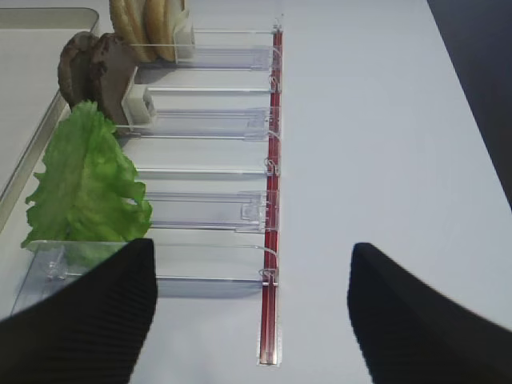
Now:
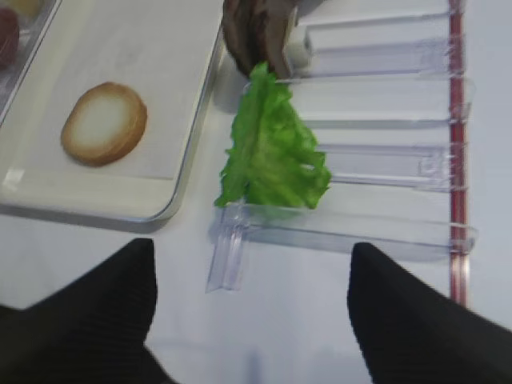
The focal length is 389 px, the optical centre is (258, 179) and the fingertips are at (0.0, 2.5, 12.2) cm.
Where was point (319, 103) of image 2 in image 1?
[156, 157]
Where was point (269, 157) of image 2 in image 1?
[91, 194]
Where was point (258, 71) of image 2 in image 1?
[83, 105]
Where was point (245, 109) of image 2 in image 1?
[63, 136]
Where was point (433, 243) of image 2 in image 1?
[249, 279]
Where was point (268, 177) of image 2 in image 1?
[90, 217]
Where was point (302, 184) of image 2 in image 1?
[124, 221]
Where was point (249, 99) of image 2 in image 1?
[69, 127]
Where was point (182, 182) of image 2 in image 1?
out of view
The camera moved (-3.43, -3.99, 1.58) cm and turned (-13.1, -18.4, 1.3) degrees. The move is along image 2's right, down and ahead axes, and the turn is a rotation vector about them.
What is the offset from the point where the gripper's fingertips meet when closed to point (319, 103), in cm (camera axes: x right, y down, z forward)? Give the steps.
Match in image 1: (156, 157)
Lens distortion: small
Corrected for the turn = (156, 157) rotated by (13.1, 18.4, -1.3) degrees = (281, 67)
Disparity in x = 281 - 319 = -38 px
Pixels from centre = 281 - 258 = 23 px
Depth = (focal length * move right - pixels from centre * move ahead) / disparity = (389 * (-3.43) - 23 * 1.58) / (-38) = (-1334.27 - 36.34) / (-38) = -1370.61 / (-38) = 36.1 cm
Right of the camera = (x - centre x) * depth / focal length = (319 - 258) * 36.1 / 389 = 5.7 cm
Down from the camera = (y - centre y) * depth / focal length = (103 - 179) * 36.1 / 389 = -7.1 cm
From the fingertips = (right, down, depth) - fingertips = (5.7, -7.1, 36.1) - (0.0, 2.5, 12.2) = (5.7, -9.6, 23.9) cm
Is that point where the fingertips would close? no
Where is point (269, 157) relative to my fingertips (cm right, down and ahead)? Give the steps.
Match in image 1: (91, 194)
Lens distortion: small
Corrected for the turn = (91, 194) rotated by (13.1, 18.4, -1.3) degrees = (223, 108)
Disparity in y = 108 - 157 = -49 px
Pixels from centre = 108 - 179 = -71 px
Depth = (focal length * move down - pixels from centre * move ahead) / disparity = (389 * (-3.99) - (-71) * 1.58) / (-49) = (-1552.11 - (-112.18)) / (-49) = -1439.93 / (-49) = 29.4 cm
Right of the camera = (x - centre x) * depth / focal length = (269 - 258) * 29.4 / 389 = 0.8 cm
Down from the camera = (y - centre y) * depth / focal length = (157 - 179) * 29.4 / 389 = -1.7 cm
From the fingertips = (right, down, depth) - fingertips = (0.8, -1.7, 29.4) - (0.0, 2.5, 12.2) = (0.8, -4.2, 17.2) cm
Is that point where the fingertips would close? no
